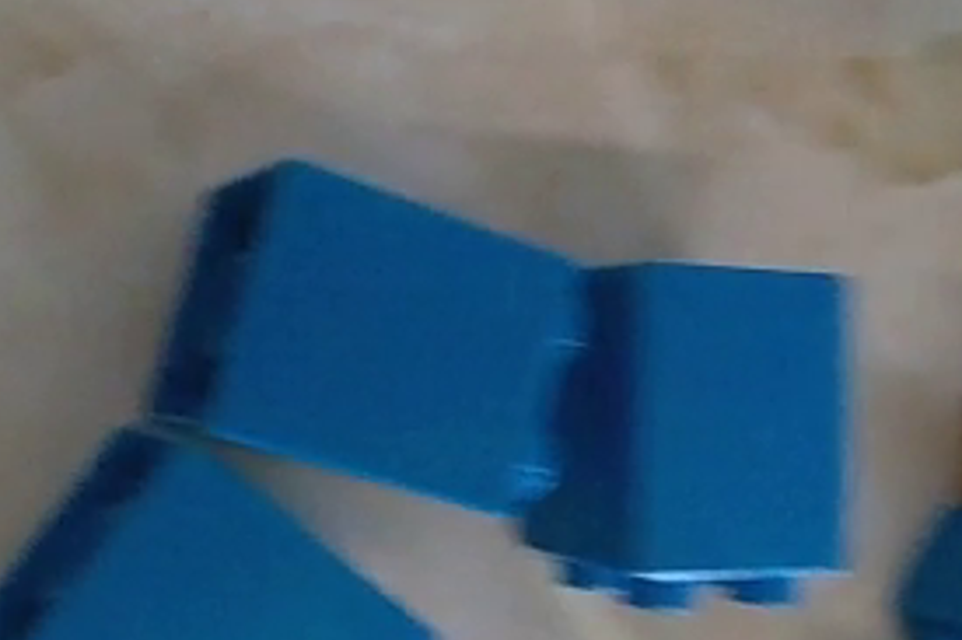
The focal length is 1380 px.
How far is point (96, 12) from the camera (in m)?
0.176
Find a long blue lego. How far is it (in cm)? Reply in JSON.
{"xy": [708, 389], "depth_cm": 17.0}
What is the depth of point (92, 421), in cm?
17.3
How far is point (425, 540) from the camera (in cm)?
18.9
